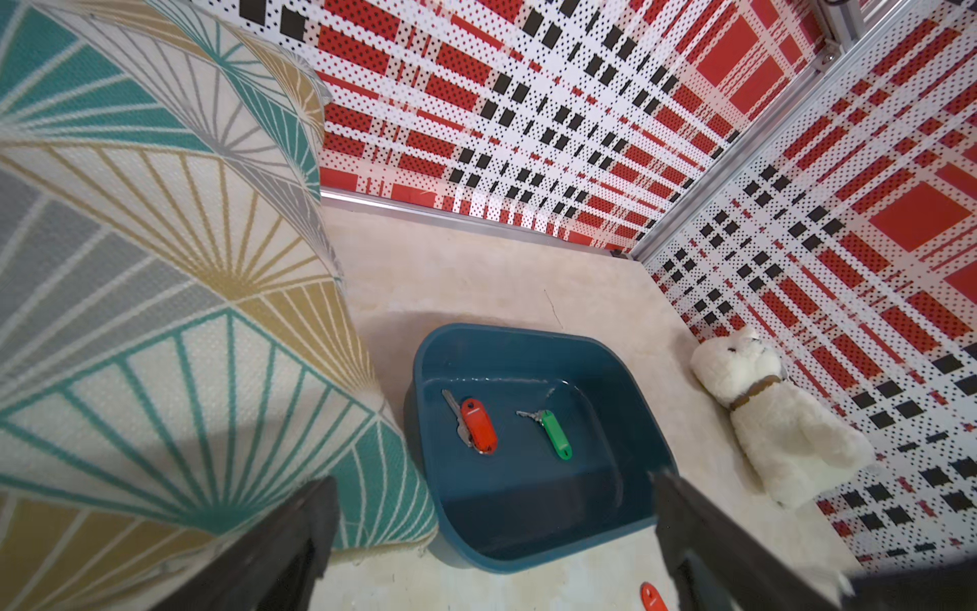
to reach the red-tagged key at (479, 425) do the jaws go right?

No

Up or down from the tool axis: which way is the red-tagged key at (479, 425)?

Move the gripper down.

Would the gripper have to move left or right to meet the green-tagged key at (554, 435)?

From what I can see, right.

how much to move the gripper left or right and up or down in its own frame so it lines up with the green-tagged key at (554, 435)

You'd move 61 mm right and 182 mm down.

